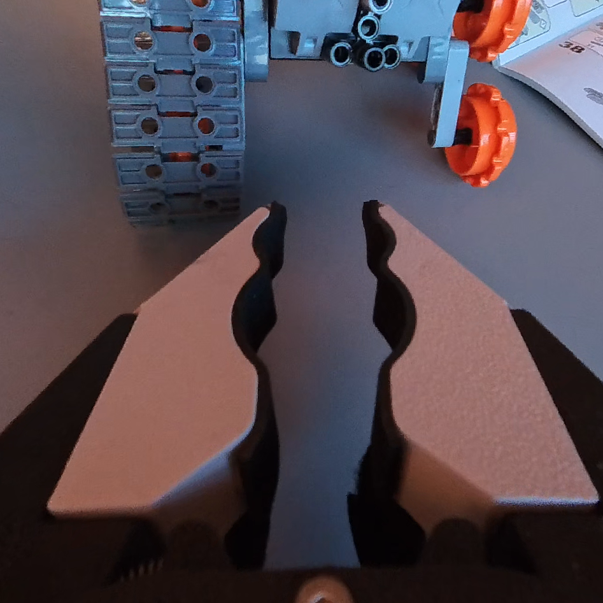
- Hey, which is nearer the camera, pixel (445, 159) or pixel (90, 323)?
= pixel (90, 323)
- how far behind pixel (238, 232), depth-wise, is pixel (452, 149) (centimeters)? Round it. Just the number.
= 9
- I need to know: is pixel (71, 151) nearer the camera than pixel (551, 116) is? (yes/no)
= yes
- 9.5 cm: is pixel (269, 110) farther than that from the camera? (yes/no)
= yes
